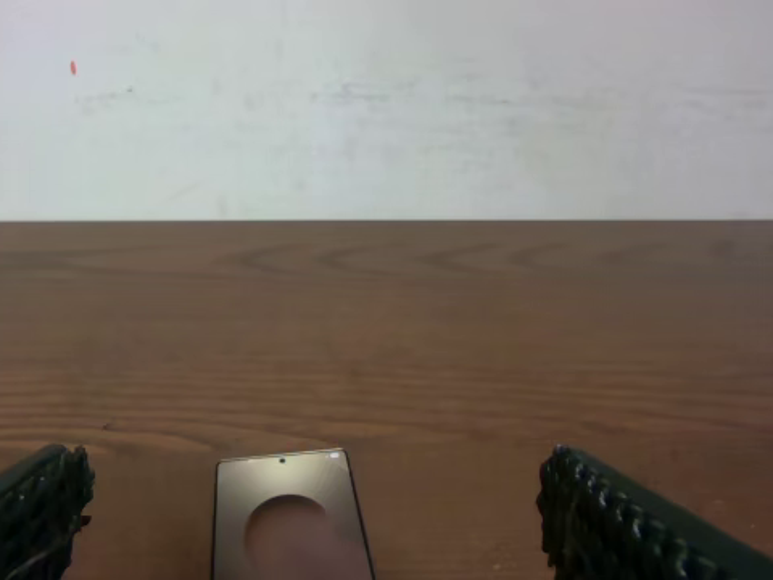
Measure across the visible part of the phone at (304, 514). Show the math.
Actual size ≈ 7.5 cm
Edges: (214, 514), (359, 514)
Size in the image = 359 − 214 = 145 px
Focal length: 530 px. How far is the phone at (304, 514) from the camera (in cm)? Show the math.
Depth = focal length × actual size ÷ size in the image = 530 × 7.5 ÷ 145 = 27.4 cm
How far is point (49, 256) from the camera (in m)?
0.527
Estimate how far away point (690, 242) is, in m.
0.599
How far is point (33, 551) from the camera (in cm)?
8.1
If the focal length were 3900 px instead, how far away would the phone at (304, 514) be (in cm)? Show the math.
Depth = focal length × actual size ÷ size in the image = 3900 × 7.5 ÷ 145 = 201.7 cm
